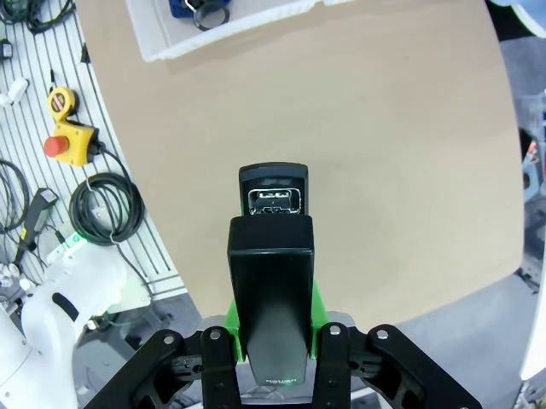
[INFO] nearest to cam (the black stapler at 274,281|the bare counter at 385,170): black stapler
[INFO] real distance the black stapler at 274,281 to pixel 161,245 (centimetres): 56
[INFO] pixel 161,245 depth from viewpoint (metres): 0.61
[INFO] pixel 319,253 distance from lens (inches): 18
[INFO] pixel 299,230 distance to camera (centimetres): 10
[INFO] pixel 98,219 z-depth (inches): 22
